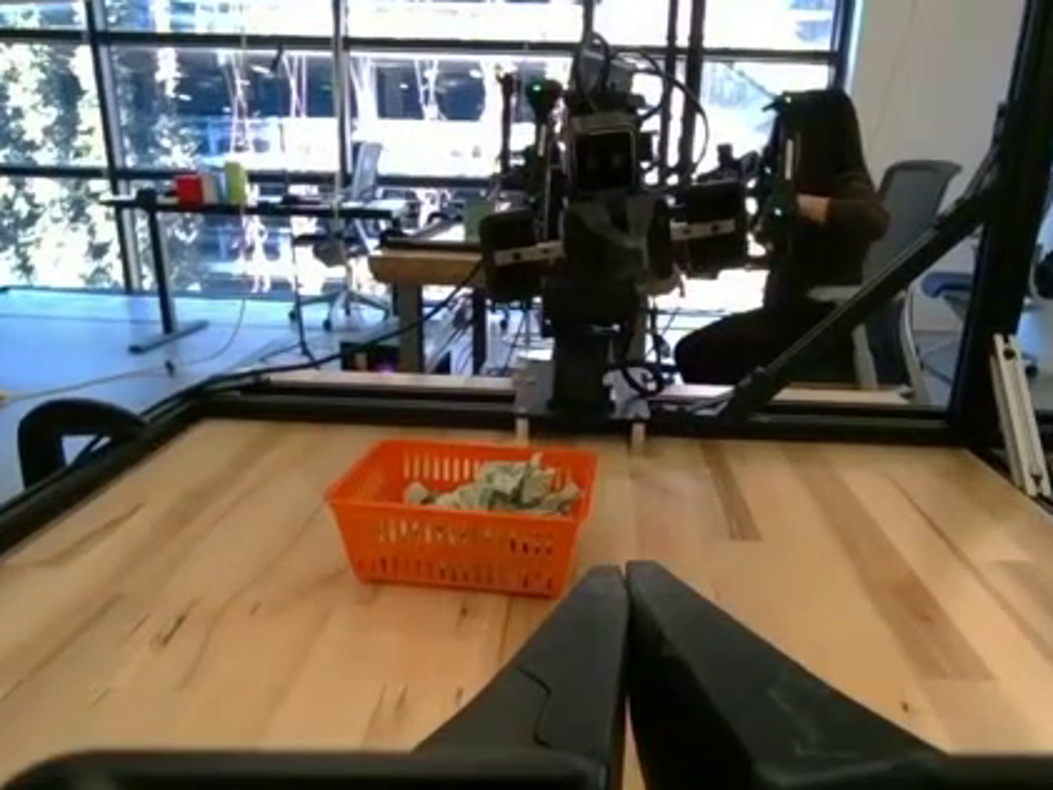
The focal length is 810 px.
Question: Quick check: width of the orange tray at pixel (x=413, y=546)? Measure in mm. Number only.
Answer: 144

